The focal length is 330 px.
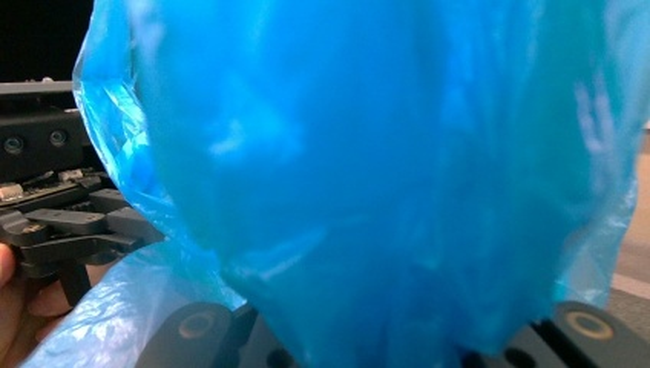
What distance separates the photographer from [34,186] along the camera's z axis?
6.81 inches

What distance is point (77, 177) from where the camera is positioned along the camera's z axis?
0.185 m

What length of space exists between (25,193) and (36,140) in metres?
0.028

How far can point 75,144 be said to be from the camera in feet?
0.611

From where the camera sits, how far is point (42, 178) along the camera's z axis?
0.176 metres

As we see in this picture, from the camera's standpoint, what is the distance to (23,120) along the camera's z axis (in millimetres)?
165

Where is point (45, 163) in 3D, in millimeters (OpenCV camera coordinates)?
(-147, -11, 175)

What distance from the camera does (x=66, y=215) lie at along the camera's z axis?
0.492 feet

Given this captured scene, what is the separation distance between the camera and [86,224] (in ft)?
0.463

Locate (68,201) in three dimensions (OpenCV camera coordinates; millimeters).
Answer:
(-133, 9, 171)

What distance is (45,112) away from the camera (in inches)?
6.93

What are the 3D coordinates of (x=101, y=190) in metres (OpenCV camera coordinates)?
(-0.122, 0.004, 0.182)

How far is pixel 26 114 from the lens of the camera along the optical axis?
16.9 centimetres
